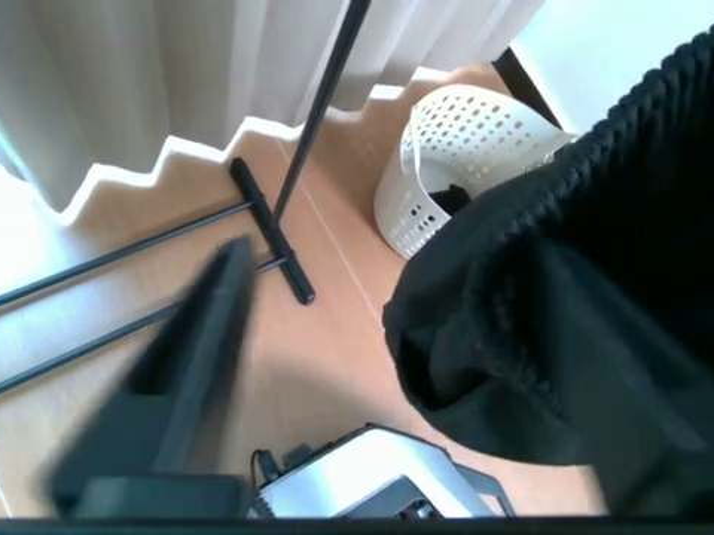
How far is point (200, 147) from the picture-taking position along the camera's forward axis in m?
1.187

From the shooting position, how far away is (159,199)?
1.161 m

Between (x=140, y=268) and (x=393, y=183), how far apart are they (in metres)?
0.618

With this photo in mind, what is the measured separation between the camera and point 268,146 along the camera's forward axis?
1.291 m

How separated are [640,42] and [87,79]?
1.309 meters

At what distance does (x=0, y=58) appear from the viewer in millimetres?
660

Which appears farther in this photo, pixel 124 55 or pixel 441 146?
pixel 441 146

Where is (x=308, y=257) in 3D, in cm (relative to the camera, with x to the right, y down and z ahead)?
(-12.3, -2.4, 122.6)

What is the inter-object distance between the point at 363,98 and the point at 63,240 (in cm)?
76.5

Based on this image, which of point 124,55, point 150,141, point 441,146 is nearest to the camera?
point 124,55

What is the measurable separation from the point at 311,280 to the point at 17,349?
638 mm

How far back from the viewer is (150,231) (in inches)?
44.45

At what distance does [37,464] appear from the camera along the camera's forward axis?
915mm

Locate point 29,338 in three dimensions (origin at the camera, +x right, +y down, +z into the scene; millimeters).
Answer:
(-673, 145, 979)

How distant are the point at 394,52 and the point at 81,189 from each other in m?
0.779

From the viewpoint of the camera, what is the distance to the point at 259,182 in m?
1.249

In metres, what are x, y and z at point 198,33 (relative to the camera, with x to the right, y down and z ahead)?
(-0.258, -0.382, 0.782)

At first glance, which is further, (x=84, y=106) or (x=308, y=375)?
(x=308, y=375)

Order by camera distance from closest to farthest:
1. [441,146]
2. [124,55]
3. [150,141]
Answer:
[124,55], [150,141], [441,146]

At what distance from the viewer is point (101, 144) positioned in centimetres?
94.4

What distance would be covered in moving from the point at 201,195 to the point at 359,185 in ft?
1.387

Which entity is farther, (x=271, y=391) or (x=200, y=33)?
(x=271, y=391)

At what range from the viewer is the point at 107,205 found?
111.9 cm
